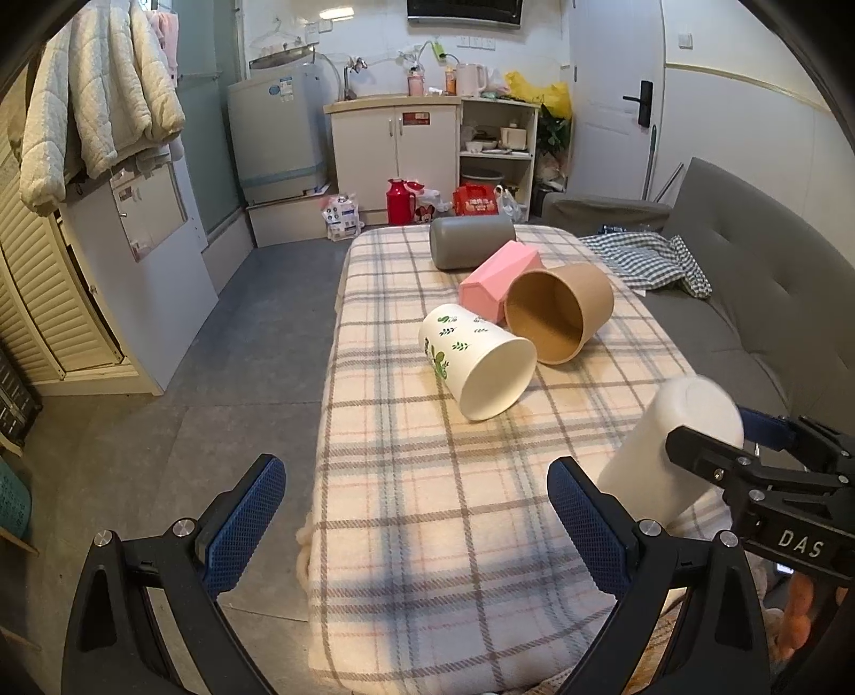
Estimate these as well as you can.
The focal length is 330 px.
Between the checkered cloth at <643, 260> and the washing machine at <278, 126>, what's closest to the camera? The checkered cloth
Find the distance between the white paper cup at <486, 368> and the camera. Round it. About 9 in
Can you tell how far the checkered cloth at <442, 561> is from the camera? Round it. About 7 in
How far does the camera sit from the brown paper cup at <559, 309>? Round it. About 13 in
